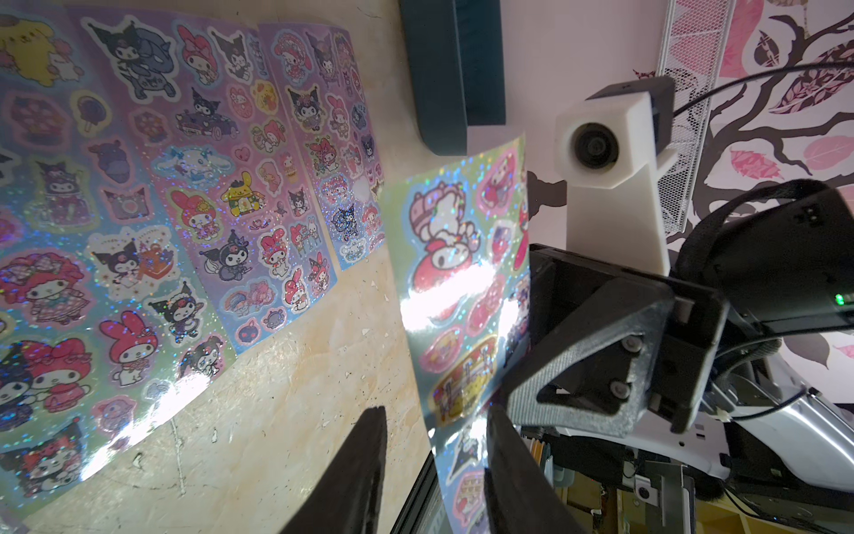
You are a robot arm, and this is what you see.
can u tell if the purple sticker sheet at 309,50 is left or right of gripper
left

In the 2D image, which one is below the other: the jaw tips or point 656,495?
point 656,495

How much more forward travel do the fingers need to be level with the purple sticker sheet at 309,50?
0.19m

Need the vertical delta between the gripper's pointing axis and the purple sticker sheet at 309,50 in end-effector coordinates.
0.11m up

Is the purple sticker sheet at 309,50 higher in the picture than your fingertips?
yes

